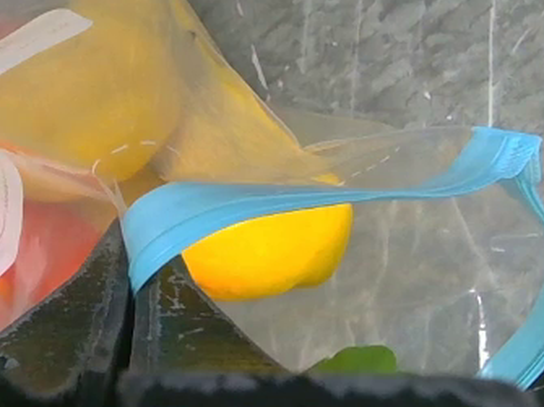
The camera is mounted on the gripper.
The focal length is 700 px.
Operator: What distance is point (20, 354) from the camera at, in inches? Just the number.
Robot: 3.0
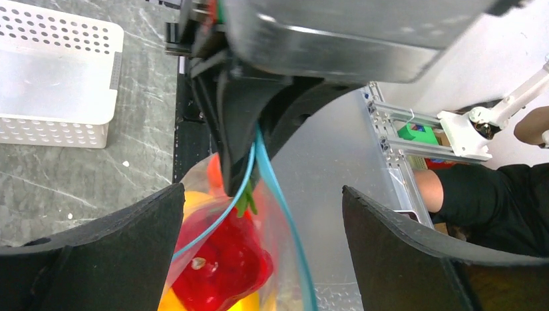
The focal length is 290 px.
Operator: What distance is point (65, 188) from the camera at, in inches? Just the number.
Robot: 16.0
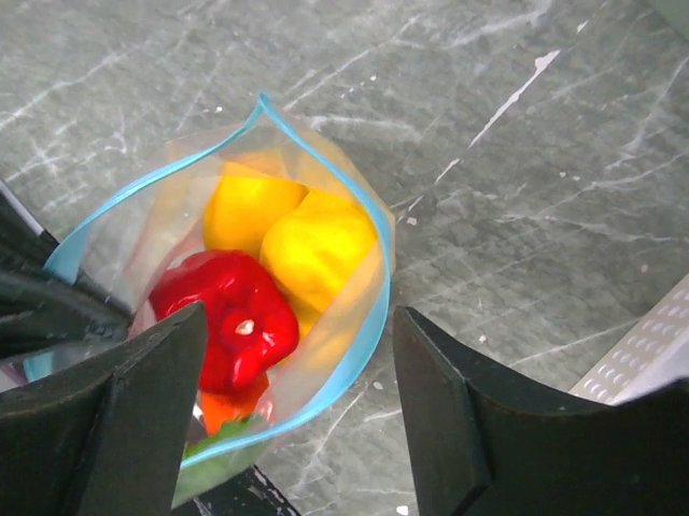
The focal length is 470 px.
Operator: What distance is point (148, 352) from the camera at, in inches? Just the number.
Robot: 3.8
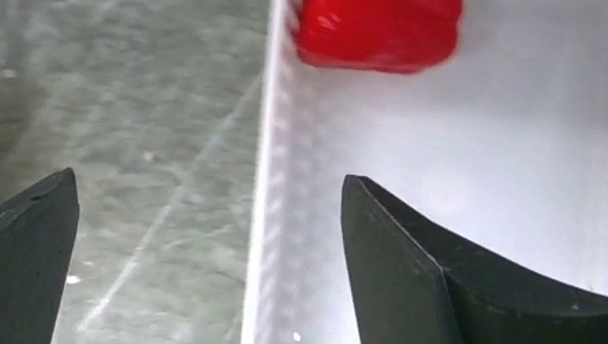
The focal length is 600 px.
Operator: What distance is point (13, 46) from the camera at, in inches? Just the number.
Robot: 14.8
